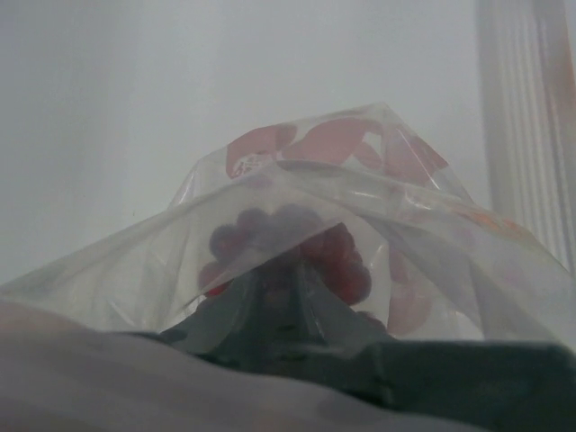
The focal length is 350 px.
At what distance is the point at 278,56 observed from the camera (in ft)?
1.350

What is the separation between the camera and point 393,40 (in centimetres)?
37.1

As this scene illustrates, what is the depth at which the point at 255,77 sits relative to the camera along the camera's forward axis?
1.358 feet

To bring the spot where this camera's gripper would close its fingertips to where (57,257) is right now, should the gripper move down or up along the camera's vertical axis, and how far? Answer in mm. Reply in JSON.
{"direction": "down", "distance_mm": 29}

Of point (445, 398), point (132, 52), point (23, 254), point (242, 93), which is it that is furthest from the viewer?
point (132, 52)

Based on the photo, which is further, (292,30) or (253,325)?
(292,30)

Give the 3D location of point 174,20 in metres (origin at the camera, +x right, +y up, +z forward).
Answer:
(-0.157, 0.274, 0.482)

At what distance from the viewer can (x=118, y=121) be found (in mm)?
464

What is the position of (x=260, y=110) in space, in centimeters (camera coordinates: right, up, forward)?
(-3.1, 12.3, 40.0)

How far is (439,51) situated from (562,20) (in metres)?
0.105

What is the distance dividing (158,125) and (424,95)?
0.311 m

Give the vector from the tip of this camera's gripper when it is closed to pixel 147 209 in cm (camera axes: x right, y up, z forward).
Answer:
(-16.2, 3.2, 26.5)

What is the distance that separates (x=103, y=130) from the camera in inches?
18.47

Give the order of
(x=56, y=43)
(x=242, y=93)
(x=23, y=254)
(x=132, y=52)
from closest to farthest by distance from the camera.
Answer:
1. (x=242, y=93)
2. (x=23, y=254)
3. (x=132, y=52)
4. (x=56, y=43)

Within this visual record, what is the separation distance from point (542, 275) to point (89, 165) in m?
0.505

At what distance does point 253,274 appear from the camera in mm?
122

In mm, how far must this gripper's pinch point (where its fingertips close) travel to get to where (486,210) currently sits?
210

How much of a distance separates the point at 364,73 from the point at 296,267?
30.5 cm

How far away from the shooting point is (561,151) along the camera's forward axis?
297 mm

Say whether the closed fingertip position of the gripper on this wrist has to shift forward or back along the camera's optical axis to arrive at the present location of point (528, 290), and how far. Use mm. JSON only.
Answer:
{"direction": "forward", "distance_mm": 106}

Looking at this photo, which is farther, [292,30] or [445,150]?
[292,30]

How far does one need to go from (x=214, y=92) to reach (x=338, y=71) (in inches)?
5.96

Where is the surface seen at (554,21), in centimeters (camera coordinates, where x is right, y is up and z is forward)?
(24.8, 18.4, 32.4)

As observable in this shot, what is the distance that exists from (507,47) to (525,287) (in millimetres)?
230

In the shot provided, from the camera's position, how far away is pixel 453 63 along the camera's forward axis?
345mm

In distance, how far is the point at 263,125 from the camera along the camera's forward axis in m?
0.393

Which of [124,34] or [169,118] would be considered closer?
[169,118]
